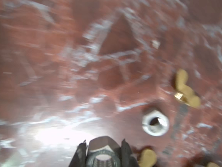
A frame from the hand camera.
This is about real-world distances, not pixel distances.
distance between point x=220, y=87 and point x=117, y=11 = 12.9 cm.
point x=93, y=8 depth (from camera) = 12.7 cm.
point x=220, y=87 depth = 14.4 cm.
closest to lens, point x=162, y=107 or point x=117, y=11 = Point x=117, y=11.
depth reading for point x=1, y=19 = 12.9 cm.
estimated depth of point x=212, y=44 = 13.5 cm.
